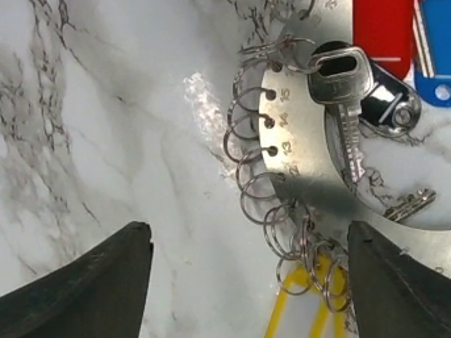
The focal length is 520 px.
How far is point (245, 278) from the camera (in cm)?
22.5
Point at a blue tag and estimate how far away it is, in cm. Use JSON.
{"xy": [450, 11], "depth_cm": 18.5}
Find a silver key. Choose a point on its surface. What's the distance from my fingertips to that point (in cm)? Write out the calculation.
Where the fingertips would meet: at (246, 232), depth: about 14.9 cm
Silver key: at (341, 82), depth: about 19.9 cm
Forward = object depth - fingertip depth = 19.9 - 14.9 = 5.0 cm
Right of the fingertips: about 3.4 cm
Down from the fingertips: about -5.1 cm
Distance = sqrt(forward^2 + right^2 + down^2) = sqrt(5.0^2 + 3.4^2 + (-5.1)^2) = 7.9 cm
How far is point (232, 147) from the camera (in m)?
0.222
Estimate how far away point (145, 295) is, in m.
0.140
